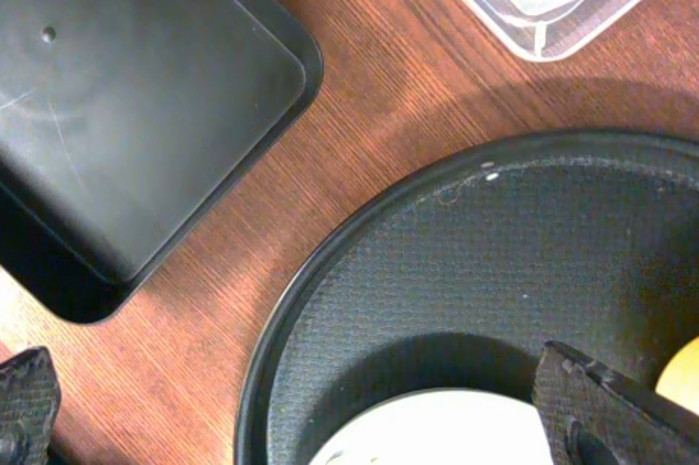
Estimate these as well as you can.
**Where would the black tray at (88, 46) land, top or bottom, once the image is given a quarter-turn counterclockwise?**
bottom

**Which way should I slide the picture under the crop box to centre the round tray at (588, 239), right or left?**
left

